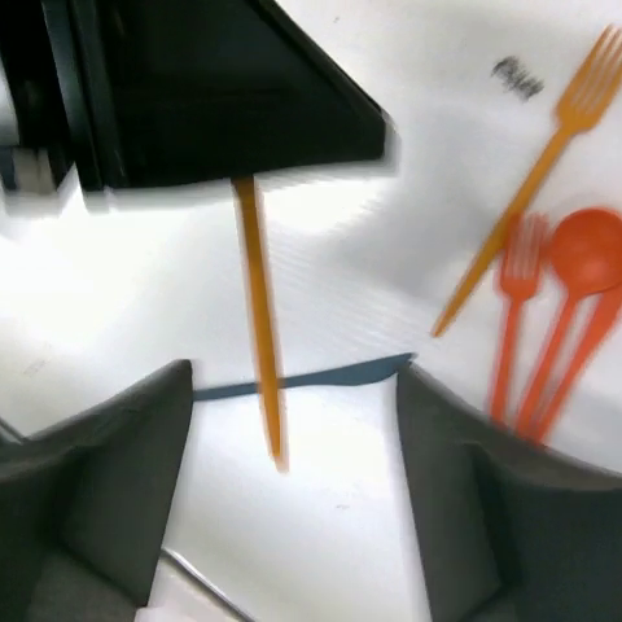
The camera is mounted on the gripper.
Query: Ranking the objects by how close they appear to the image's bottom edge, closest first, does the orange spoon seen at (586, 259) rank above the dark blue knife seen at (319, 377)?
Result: No.
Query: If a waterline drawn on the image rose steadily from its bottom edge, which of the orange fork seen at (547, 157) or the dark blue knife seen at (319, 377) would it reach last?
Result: The orange fork.
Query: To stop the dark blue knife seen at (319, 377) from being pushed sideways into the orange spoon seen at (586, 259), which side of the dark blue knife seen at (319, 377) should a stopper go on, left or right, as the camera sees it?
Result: Right.
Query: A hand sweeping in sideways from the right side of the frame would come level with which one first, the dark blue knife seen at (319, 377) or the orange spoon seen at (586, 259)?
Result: The orange spoon.
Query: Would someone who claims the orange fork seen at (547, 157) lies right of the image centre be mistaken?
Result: No.
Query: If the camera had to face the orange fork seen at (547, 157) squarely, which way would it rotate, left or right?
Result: Right.
